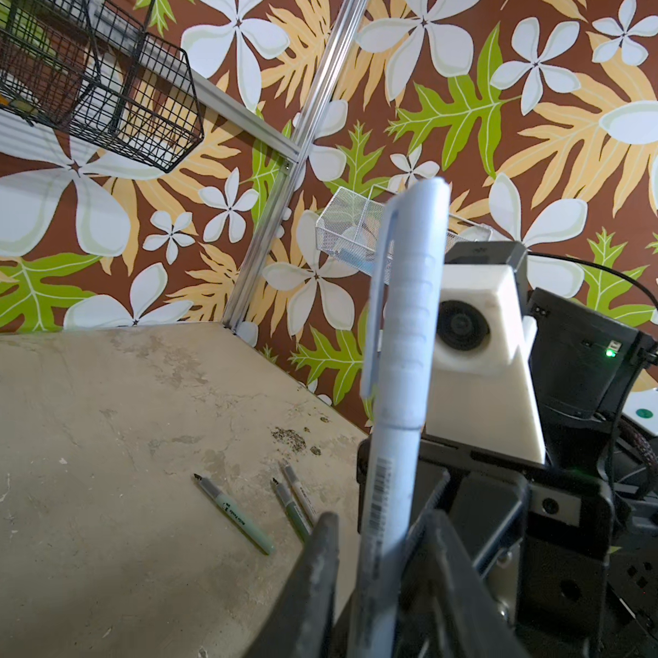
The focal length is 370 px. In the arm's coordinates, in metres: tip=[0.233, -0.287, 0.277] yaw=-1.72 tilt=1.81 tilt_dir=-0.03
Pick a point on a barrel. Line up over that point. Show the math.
Barrel: at (384, 500)
Going straight down, the gripper lands at: (378, 538)
Offset right in the picture ≈ -0.004 m
Offset up in the picture ≈ -0.002 m
Picture right, in the arm's axes = (cos(yaw), sin(yaw)) = (cos(-1.72), sin(-1.72)) = (-0.149, -0.989)
Picture up, in the arm's axes = (-sin(yaw), cos(yaw)) = (0.989, -0.149)
Move = offset right × picture right + offset up × picture up = -0.004 × (-0.149, -0.989) + (-0.002) × (0.989, -0.149) = (-0.001, 0.004) m
New position = tip + move = (0.233, -0.287) + (-0.001, 0.004) = (0.232, -0.283) m
Distance to move = √((-0.001)² + 0.004²) = 0.004 m
Lined up already (within 0.02 m)? 0.004 < 0.02, so yes
